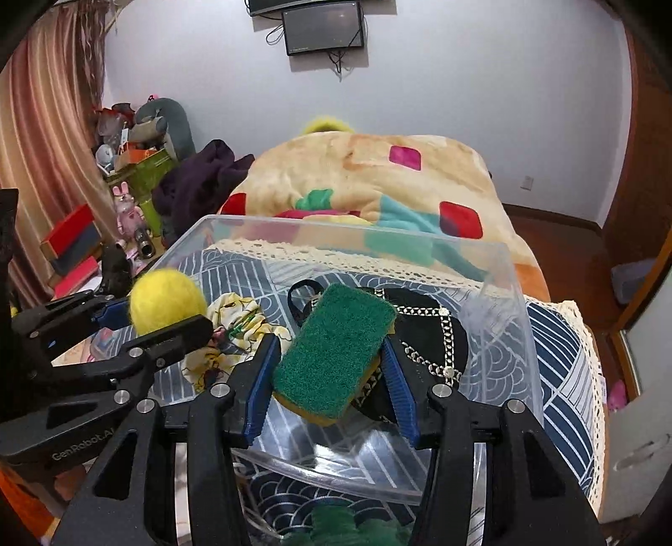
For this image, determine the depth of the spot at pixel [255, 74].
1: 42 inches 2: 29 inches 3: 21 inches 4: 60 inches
1: 42 inches
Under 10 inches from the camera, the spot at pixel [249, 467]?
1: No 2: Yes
2: Yes
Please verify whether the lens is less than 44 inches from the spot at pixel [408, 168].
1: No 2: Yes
2: Yes
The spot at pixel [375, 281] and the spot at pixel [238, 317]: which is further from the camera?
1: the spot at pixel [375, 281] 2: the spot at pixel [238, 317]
1: the spot at pixel [375, 281]
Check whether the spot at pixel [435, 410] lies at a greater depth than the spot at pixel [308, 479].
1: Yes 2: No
2: No
